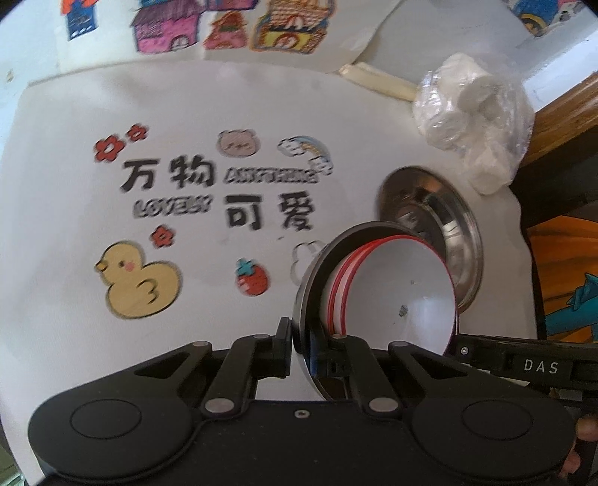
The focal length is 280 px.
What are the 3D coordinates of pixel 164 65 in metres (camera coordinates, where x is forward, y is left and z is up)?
(0.237, 0.159, 0.222)

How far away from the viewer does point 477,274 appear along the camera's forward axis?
0.924 ft

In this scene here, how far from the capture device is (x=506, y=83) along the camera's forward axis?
24.2 cm

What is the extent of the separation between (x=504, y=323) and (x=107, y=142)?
0.55m

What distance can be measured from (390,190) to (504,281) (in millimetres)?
264

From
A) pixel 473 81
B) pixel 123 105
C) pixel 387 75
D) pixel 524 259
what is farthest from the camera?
pixel 524 259

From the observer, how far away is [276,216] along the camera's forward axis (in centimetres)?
24.4

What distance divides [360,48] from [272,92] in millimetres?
139

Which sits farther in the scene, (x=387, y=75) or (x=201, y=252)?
(x=387, y=75)

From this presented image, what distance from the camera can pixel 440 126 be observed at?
317 mm

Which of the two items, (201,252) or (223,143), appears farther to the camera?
(223,143)

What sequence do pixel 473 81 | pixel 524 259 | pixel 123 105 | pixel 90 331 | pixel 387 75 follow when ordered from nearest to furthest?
pixel 90 331 → pixel 123 105 → pixel 473 81 → pixel 387 75 → pixel 524 259

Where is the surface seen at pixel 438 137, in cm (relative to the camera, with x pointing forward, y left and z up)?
(33.6, -19.4, 17.0)

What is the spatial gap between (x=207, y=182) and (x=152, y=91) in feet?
0.44

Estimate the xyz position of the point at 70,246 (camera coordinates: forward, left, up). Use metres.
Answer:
(0.172, 0.190, 0.009)

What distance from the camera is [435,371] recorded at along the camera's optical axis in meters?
0.08

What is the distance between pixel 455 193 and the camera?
29.8 centimetres

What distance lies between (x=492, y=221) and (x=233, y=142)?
0.40m

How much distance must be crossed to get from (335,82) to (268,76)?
0.09 meters

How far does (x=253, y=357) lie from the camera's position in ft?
0.30

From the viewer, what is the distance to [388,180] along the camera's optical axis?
0.26m

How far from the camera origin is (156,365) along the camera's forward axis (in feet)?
0.25

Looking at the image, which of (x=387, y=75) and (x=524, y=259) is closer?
(x=387, y=75)
